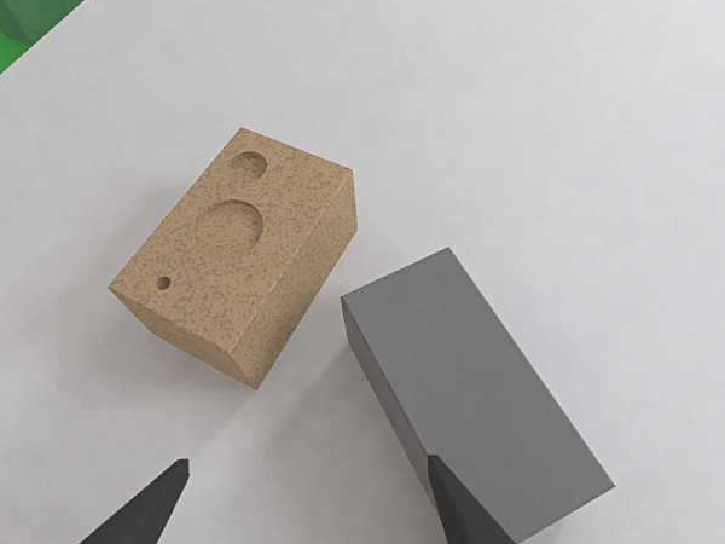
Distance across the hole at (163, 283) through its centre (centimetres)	0.6 cm
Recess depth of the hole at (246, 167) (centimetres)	0.4 cm
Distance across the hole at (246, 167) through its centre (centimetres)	1.8 cm
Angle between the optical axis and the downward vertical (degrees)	29°
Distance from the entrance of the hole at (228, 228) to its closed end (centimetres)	0.3 cm
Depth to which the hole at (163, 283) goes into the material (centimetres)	0.4 cm
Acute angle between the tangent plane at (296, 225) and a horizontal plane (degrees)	0°
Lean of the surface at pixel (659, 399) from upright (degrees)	90°
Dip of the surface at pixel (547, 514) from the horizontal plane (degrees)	1°
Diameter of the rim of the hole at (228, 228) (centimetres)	3.0 cm
